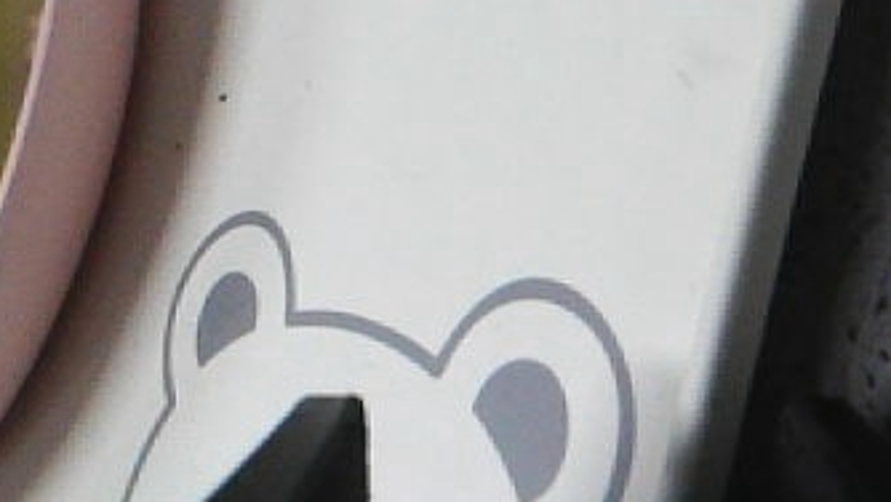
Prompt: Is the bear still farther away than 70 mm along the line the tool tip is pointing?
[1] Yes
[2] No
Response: 2

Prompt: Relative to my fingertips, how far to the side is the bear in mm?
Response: Left 9 mm

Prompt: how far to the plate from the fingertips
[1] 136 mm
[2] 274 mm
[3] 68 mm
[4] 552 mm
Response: 1

